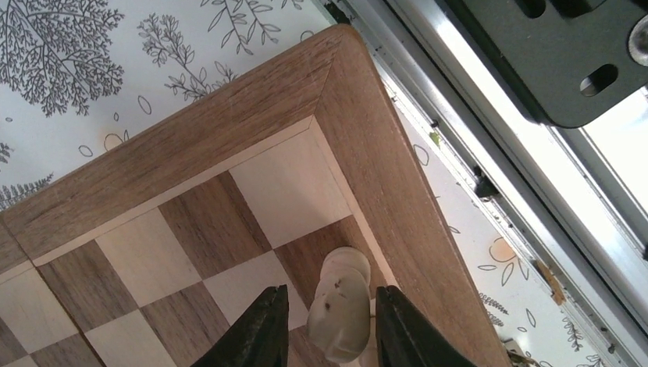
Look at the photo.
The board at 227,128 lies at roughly 0.107 metres from the camera.
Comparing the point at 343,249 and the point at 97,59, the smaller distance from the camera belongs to the point at 343,249.
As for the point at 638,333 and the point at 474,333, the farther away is the point at 638,333.
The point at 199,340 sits 0.128 metres from the camera.
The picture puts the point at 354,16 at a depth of 0.141 metres.
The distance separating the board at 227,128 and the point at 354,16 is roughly 0.076 metres.
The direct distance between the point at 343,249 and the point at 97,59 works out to 0.121 metres.
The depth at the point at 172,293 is 0.124 metres.
